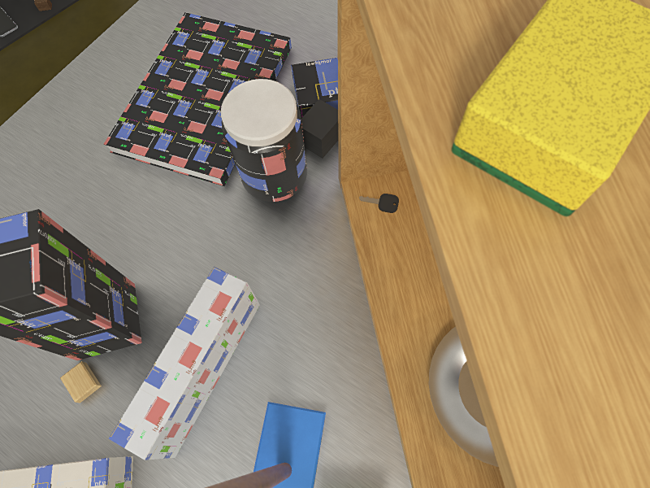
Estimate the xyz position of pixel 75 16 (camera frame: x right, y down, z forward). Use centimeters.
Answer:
(-98.2, -89.6, 186.6)

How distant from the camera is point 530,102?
20.2 centimetres

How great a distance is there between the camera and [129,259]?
0.577 meters

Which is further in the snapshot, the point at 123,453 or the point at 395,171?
the point at 395,171

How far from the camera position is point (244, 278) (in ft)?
1.849

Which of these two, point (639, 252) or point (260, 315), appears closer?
point (639, 252)

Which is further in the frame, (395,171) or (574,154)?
(395,171)

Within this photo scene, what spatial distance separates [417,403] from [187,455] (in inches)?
9.61

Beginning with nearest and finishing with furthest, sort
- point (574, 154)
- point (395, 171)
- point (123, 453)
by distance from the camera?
point (574, 154), point (123, 453), point (395, 171)

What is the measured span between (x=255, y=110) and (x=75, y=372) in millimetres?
342

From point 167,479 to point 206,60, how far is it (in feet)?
1.755

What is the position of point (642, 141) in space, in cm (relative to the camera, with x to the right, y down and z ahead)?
(15.8, -5.1, 23.5)

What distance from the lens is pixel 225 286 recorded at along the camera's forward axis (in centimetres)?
47.1

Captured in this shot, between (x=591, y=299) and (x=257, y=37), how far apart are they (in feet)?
2.026

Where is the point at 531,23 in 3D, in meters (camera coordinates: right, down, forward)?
(0.096, -0.102, 0.220)

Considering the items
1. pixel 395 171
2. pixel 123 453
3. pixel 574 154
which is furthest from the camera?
pixel 395 171

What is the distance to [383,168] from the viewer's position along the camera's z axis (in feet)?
1.908

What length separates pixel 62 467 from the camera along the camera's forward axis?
1.420 feet

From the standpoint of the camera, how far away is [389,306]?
0.529 meters

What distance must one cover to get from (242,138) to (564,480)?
1.322 feet

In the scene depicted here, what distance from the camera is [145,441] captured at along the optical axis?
417mm

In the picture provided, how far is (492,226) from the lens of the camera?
0.720 ft

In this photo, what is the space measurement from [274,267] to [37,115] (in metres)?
0.415
